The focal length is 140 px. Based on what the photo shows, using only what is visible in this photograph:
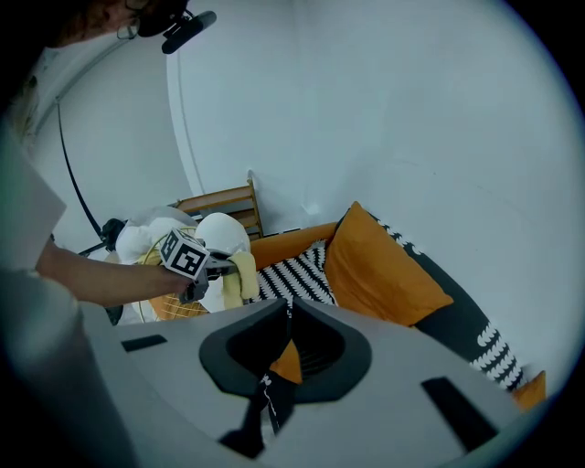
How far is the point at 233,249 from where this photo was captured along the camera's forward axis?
1.357 ft

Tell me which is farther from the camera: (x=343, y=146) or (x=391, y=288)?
(x=343, y=146)

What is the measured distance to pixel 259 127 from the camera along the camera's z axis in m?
0.916

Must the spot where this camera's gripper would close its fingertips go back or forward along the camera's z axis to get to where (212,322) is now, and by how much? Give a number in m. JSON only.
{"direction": "back", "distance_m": 0.046}

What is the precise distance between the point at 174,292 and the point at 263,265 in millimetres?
520

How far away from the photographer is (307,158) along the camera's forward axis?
1134 mm

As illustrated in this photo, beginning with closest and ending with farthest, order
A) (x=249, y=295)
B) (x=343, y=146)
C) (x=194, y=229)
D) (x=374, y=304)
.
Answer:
(x=249, y=295), (x=374, y=304), (x=194, y=229), (x=343, y=146)

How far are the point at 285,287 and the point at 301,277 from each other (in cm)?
9.4

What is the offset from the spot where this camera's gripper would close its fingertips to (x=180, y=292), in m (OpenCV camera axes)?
(-0.232, 0.077, 0.127)

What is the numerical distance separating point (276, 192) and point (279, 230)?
445mm

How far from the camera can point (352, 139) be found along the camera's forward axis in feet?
2.029

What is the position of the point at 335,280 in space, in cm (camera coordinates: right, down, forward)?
(19.7, 22.2, 59.1)

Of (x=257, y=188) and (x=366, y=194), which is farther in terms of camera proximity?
(x=257, y=188)

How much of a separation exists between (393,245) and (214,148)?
1303 millimetres

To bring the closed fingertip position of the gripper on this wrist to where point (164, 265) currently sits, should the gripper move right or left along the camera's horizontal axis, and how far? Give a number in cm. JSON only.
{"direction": "left", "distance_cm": 22.3}

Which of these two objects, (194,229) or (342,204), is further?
(342,204)

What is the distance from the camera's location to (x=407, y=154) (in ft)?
1.250

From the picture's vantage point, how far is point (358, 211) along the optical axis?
22.74 inches

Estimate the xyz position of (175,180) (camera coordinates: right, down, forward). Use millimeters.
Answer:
(-1080, -470, 1019)

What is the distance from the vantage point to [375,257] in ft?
1.436

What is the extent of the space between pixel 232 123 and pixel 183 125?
401mm

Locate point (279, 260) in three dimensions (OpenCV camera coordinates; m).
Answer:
(-0.072, 0.164, 0.743)

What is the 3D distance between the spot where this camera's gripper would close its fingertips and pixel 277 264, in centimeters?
66.5

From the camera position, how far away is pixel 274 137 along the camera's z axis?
0.988m

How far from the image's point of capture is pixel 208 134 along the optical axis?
2.780ft

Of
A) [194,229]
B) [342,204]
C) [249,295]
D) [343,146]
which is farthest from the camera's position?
[342,204]

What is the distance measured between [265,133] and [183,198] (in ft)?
3.224
